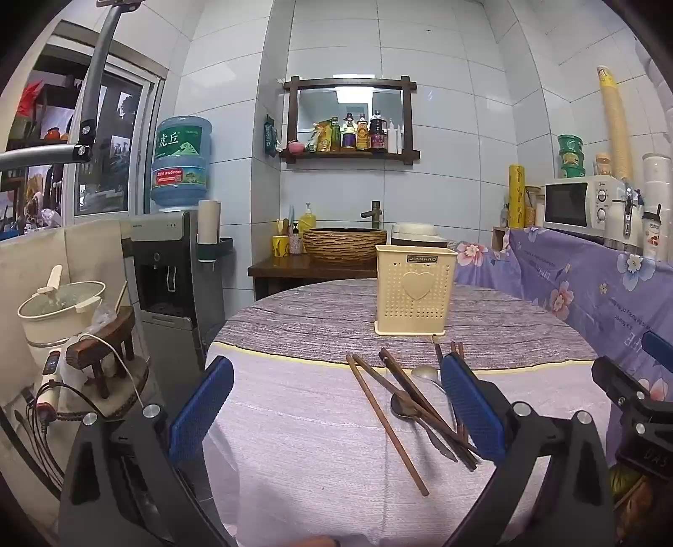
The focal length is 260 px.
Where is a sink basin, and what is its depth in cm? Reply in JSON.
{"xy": [326, 244], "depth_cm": 103.0}
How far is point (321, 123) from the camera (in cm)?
121.4
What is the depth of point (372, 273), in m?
0.988
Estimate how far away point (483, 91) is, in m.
1.102
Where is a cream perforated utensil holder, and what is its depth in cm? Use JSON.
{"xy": [414, 276], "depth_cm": 41.7}
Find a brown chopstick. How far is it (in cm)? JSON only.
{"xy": [351, 363], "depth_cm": 35.7}
